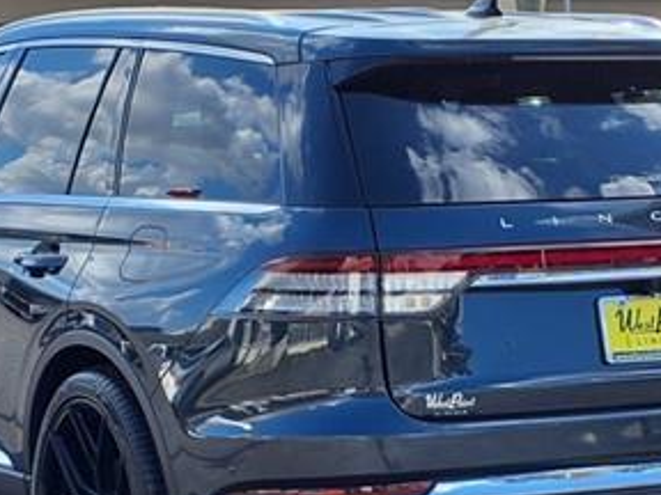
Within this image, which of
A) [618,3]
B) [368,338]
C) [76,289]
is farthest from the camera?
[618,3]

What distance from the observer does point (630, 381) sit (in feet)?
14.2

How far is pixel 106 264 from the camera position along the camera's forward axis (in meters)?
4.83

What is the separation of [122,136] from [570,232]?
1451 millimetres

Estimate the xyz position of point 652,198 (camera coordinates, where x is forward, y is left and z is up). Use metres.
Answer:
(4.45, -0.80, 0.12)

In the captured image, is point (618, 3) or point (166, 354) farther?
point (618, 3)

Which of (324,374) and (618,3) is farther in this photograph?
(618,3)

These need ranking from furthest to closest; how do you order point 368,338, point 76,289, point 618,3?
point 618,3
point 76,289
point 368,338

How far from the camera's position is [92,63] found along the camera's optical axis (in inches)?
214

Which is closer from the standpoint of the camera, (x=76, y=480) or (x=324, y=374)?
(x=324, y=374)

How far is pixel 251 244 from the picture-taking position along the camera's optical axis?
4.31 metres

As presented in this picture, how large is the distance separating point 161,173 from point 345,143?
72 cm

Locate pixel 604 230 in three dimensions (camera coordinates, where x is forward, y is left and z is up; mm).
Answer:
(4326, -664, 41)

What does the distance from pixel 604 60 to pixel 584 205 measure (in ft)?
1.53

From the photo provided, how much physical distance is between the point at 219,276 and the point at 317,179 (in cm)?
34

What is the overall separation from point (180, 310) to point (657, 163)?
4.17 feet

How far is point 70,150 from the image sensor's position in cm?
533

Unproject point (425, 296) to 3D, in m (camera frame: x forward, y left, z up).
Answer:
(4.18, -0.22, -0.12)

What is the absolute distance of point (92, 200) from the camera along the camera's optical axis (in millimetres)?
5052

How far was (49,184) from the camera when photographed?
5.34m

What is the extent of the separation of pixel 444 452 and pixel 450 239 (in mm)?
501

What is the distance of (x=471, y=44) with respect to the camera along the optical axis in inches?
178

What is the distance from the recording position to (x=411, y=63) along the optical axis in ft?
14.6
